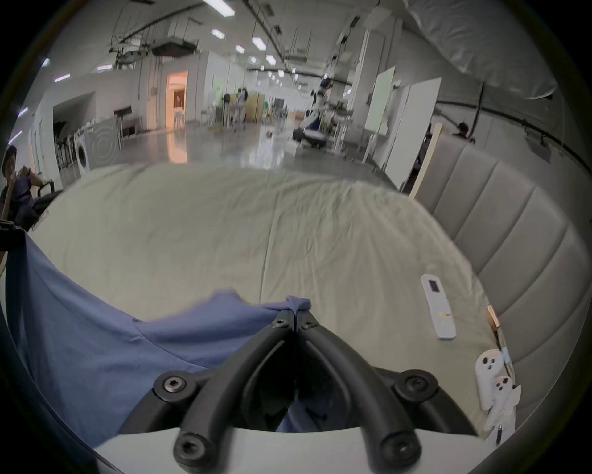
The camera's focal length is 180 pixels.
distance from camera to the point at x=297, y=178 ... 0.617 m
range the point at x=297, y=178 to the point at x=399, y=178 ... 2.284 m
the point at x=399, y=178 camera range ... 2.196 m
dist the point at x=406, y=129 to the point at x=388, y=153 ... 0.682 m
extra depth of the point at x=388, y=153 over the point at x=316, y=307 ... 2.393 m
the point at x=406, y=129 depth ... 1.975 m
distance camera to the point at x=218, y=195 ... 0.449 m
